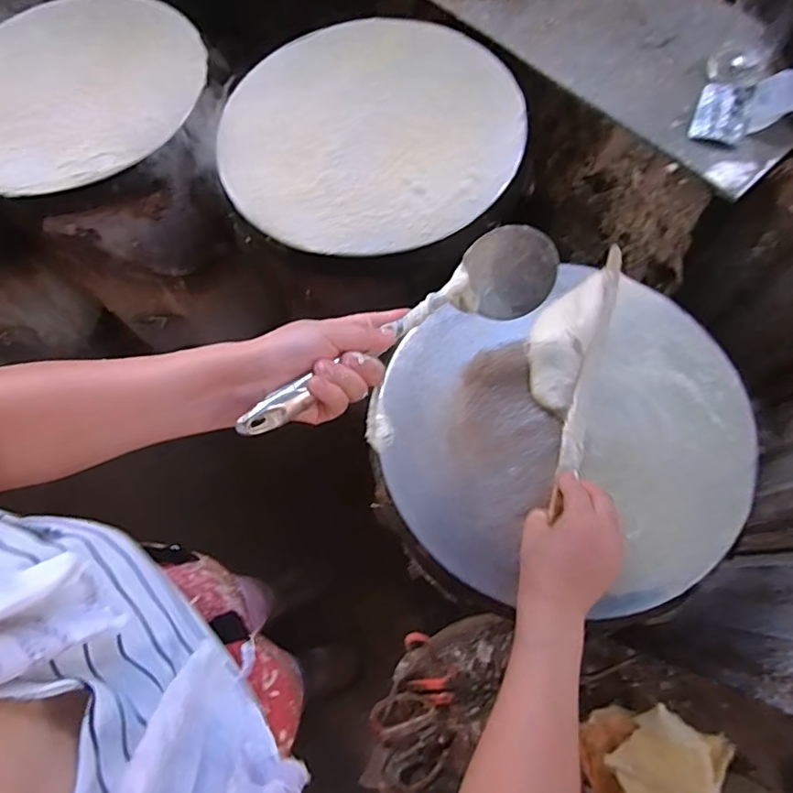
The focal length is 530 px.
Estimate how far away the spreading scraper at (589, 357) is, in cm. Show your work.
Opposite edges: (614, 245), (556, 518)
Real size: about 28.2 cm
Size in pixels = sqrt((614 - 556)^2 + (518 - 245)^2) = 279 px
Distance from the camera = focal length * real size / size in pixels = 530 * 28.2 / 279 = 53.6 cm
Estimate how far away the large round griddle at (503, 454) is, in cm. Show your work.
Opposite edges: (366, 437), (758, 437)
Real size: about 39.5 cm
Size in pixels = 758 - 366 = 392 px
Distance from the camera = focal length * real size / size in pixels = 530 * 39.5 / 392 = 53.4 cm
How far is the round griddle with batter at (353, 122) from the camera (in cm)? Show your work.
Opposite edges: (215, 141), (527, 141)
Real size: about 38.4 cm
Size in pixels = 527 - 215 = 312 px
Distance from the camera = focal length * real size / size in pixels = 530 * 38.4 / 312 = 65.2 cm
